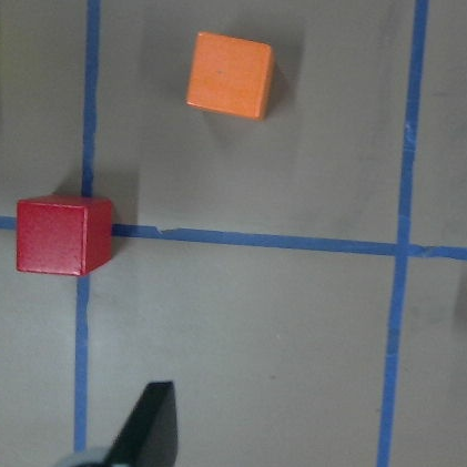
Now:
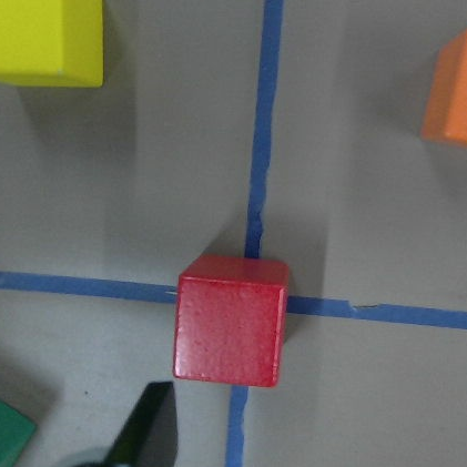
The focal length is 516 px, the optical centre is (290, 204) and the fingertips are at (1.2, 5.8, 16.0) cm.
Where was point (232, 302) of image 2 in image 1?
[52, 219]
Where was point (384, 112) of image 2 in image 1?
[173, 90]
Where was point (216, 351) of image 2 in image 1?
[44, 253]
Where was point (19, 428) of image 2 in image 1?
out of view
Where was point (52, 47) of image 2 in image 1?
out of view
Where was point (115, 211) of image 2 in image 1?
out of view
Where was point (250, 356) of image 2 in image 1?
[66, 256]
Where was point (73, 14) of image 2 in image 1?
out of view
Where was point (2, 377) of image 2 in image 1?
out of view
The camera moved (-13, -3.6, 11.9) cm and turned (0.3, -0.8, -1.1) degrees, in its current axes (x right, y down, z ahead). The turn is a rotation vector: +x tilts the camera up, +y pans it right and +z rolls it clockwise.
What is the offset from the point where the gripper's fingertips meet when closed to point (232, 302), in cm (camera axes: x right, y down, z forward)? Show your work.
Match in image 1: (52, 219)
Lens distortion: small
Corrected for the turn = (52, 219) rotated by (-0.3, 0.8, 1.1) degrees = (60, 217)
Disparity in x = 60 − 232 = -172 px
Pixels from centre = 60 − 290 = -230 px
Depth = (focal length × move right − pixels from centre × move ahead) / disparity = (516 × (-13) − (-230) × 11.9) / (-172) = (-6708 − (-2737)) / (-172) = -3971 / (-172) = 23.1 cm
Right of the camera = (x − centre x) × depth / focal length = (232 − 290) × 23.1 / 516 = -2.6 cm
Down from the camera = (y − centre y) × depth / focal length = (302 − 204) × 23.1 / 516 = 4.4 cm
Offset = (right, down, depth) − fingertips = (-2.6, 4.4, 23.1) − (1.2, 5.8, 16.0) = (-3.8, -1.4, 7.1) cm
Between the fingers? no
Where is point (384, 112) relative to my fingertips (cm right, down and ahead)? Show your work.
Match in image 1: (173, 90)
Lens distortion: small
Corrected for the turn = (173, 90) rotated by (-0.3, 0.8, 1.1) degrees = (183, 91)
Disparity in x = 183 − 384 = -201 px
Pixels from centre = 183 − 290 = -107 px
Depth = (focal length × move right − pixels from centre × move ahead) / disparity = (516 × (-13) − (-107) × 11.9) / (-201) = (-6708 − (-1273.3)) / (-201) = -5434.7 / (-201) = 27.0 cm
Right of the camera = (x − centre x) × depth / focal length = (384 − 290) × 27.0 / 516 = 4.9 cm
Down from the camera = (y − centre y) × depth / focal length = (112 − 204) × 27.0 / 516 = -4.8 cm
Offset = (right, down, depth) − fingertips = (4.9, -4.8, 27.0) − (1.2, 5.8, 16.0) = (3.7, -10.6, 11.0) cm
Between the fingers? no
